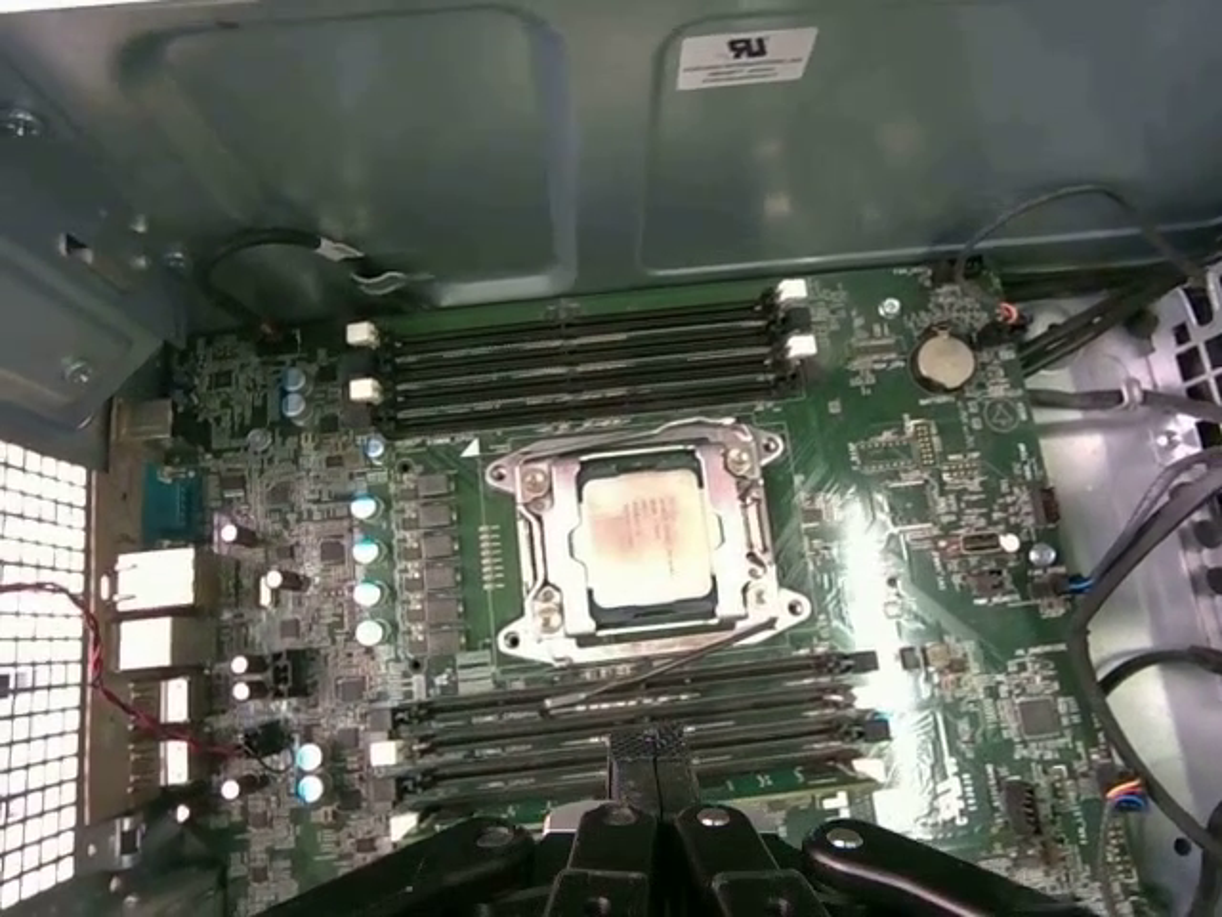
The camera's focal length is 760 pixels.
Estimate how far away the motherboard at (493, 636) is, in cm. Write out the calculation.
Real size ≈ 28.0 cm
Opposite edges: (177, 664), (1063, 586)
Apparent size = √((1063 - 177)² + (664 - 586)²) = 889 px
Distance = focal length × real size / apparent size = 760 × 28.0 / 889 = 23.9 cm
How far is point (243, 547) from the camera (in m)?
0.253
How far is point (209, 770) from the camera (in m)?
0.233
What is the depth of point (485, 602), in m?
0.251
